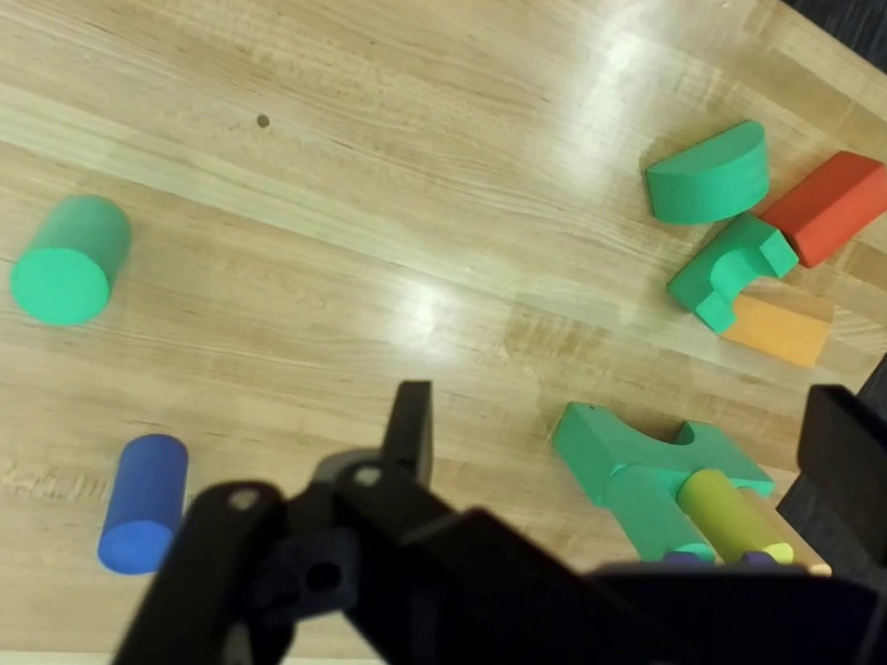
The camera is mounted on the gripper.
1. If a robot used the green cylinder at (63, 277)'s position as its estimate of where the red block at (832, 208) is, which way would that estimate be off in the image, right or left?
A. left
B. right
A. left
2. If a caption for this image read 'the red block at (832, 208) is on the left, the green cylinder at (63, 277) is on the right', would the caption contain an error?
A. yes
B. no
A. yes
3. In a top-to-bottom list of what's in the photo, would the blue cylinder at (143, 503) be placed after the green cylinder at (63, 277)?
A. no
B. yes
B. yes
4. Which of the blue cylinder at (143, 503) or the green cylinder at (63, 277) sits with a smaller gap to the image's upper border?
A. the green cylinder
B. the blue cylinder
A. the green cylinder
